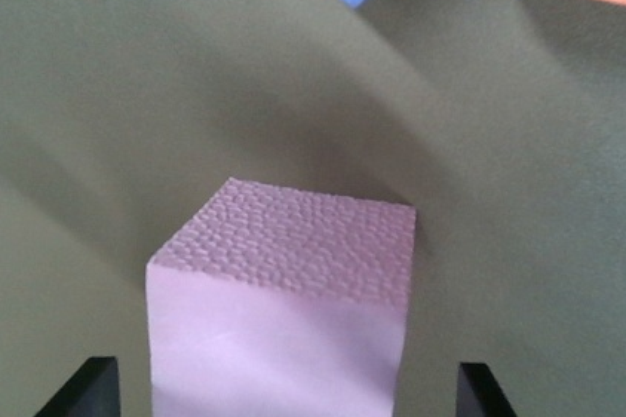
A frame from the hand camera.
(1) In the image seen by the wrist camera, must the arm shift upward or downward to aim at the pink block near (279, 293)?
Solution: up
